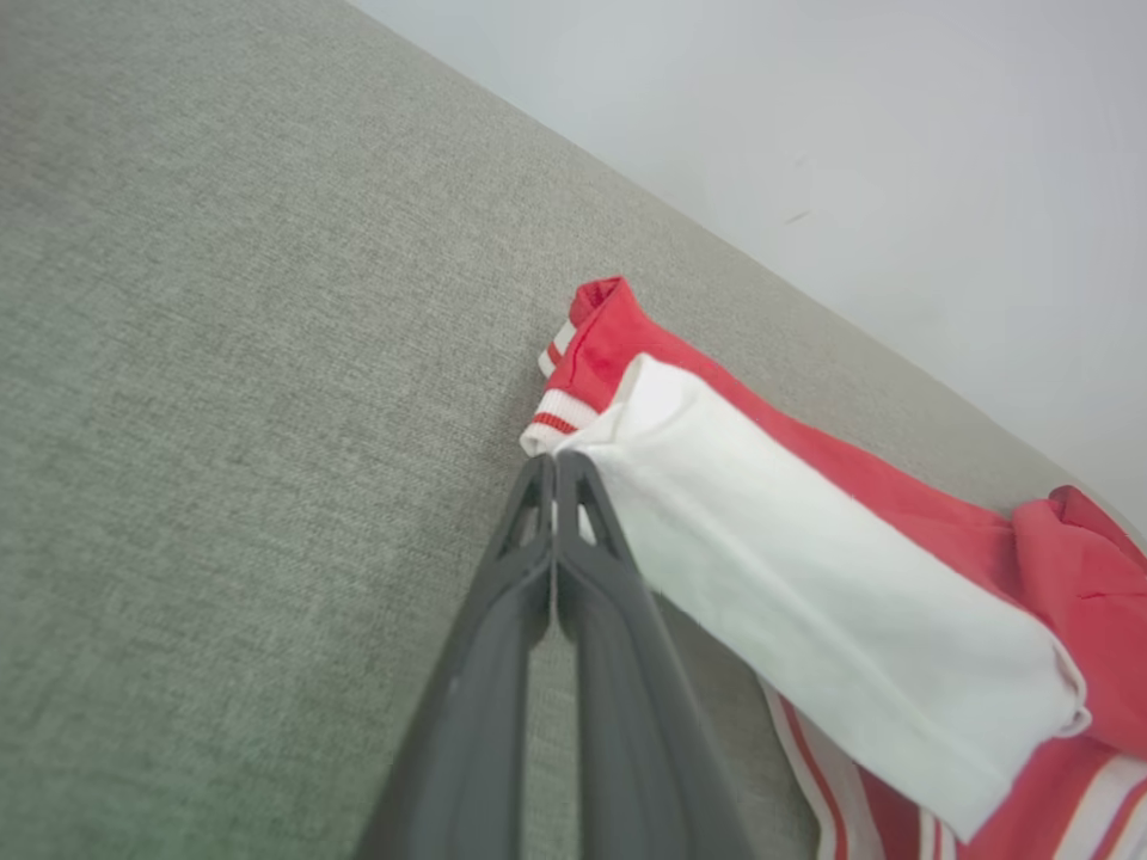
In reality, the garment at <920, 667> is 4 centimeters wide.
From the viewpoint of this photo, the garment at <920, 667> is 12 centimeters away.
